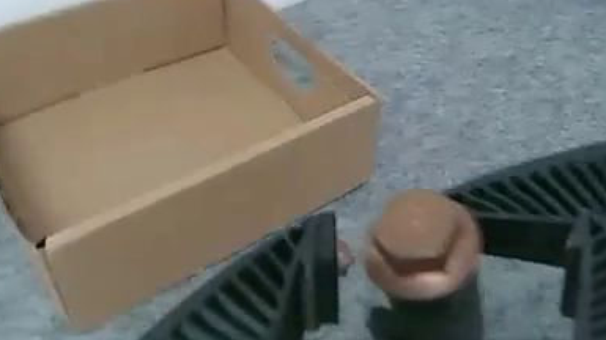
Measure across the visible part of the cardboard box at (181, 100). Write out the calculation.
Actual span ≈ 20.0 cm
Edges: (0, 197), (300, 38)
Apparent span = √((300 − 0)² + (197 − 38)²) = 340 px
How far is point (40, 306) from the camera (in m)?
0.36
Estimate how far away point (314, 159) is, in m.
0.40
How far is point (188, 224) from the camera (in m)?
0.36
